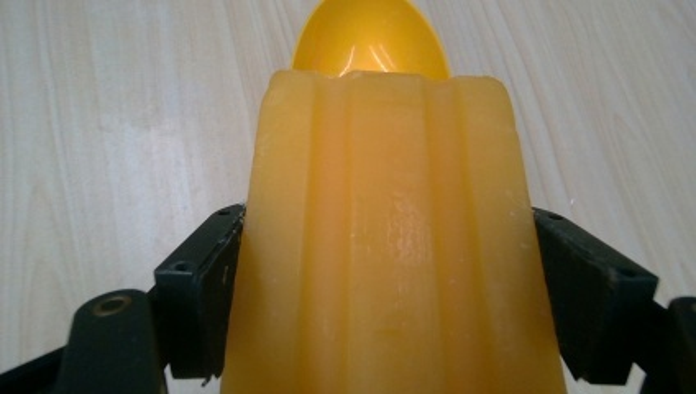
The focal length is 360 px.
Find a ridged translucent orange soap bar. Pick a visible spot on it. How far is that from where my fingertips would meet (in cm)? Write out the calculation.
Where the fingertips would meet: at (375, 217), depth ≈ 11.2 cm
Ridged translucent orange soap bar: at (389, 302), depth ≈ 7.4 cm
Forward = object depth - fingertip depth = 7.4 - 11.2 = -3.8 cm
Right of the fingertips ≈ 0.0 cm
Down from the fingertips ≈ 1.6 cm
Straight-line distance = sqrt(forward^2 + right^2 + down^2) = sqrt((-3.8)^2 + 0.0^2 + 1.6^2) = 4.1 cm
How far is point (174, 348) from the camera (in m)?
0.067
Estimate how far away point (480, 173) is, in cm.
8.4
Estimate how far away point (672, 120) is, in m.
0.240
